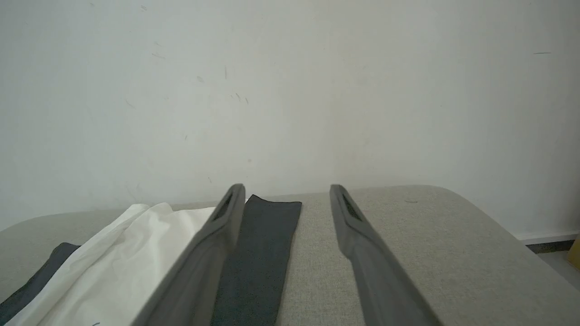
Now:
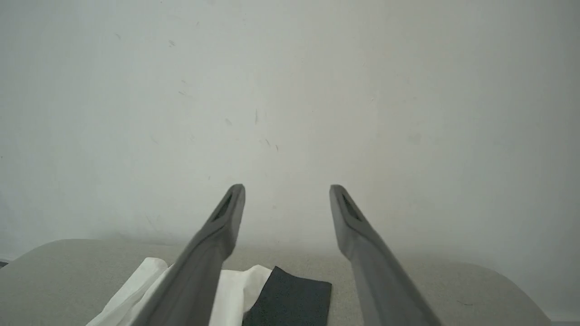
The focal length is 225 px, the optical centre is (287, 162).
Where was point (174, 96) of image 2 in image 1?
[147, 59]
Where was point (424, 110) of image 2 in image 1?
[365, 54]
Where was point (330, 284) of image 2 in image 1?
[300, 203]
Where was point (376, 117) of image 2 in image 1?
[328, 63]
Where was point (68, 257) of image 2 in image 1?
[49, 222]
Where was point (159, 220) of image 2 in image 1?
[139, 189]
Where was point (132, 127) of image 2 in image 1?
[107, 93]
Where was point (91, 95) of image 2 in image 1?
[65, 65]
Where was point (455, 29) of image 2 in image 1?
out of view
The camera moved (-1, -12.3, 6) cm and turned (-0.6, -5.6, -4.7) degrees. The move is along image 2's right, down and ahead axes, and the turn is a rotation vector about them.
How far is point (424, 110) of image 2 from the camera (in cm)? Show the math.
In image 1: (365, 54)
Lens distortion: small
With the camera's turn undone = (365, 54) rotated by (0.6, 5.6, 4.7) degrees = (400, 54)
Disparity in y = 54 - 110 = -56 px
Pixels from centre = 54 - 162 = -108 px
Depth = (focal length · move down - pixels from centre · move ahead) / disparity = (225 · (-12.3) - (-108) · 6) / (-56) = (-2767.5 - (-648)) / (-56) = -2119.5 / (-56) = 37.8 cm
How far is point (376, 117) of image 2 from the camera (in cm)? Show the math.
In image 1: (328, 63)
Lens distortion: small
With the camera's turn undone = (328, 63) rotated by (0.6, 5.6, 4.7) degrees = (360, 62)
Disparity in y = 62 - 117 = -55 px
Pixels from centre = 62 - 162 = -100 px
Depth = (focal length · move down - pixels from centre · move ahead) / disparity = (225 · (-12.3) - (-100) · 6) / (-55) = (-2767.5 - (-600)) / (-55) = -2167.5 / (-55) = 39.4 cm
